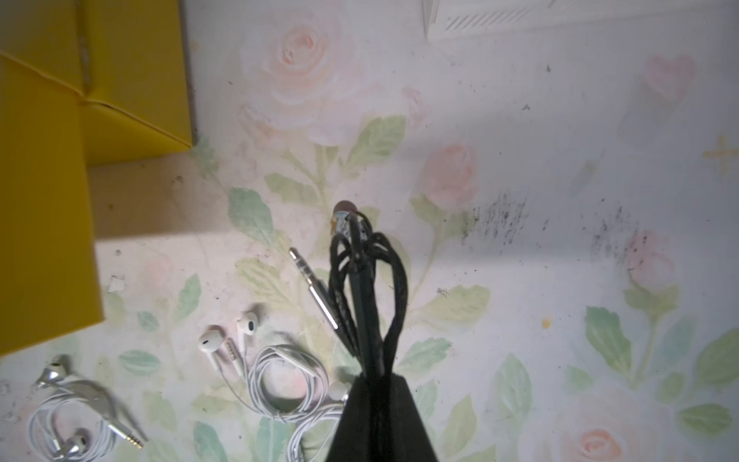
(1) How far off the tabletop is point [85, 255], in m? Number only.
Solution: 0.081
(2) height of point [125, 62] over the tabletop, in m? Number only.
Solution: 0.060
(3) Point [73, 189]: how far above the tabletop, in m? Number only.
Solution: 0.085
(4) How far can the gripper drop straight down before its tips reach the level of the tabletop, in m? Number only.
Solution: 0.111
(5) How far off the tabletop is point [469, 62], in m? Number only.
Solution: 0.000
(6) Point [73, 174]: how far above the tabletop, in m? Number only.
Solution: 0.084
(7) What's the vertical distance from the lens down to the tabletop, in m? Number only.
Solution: 0.206
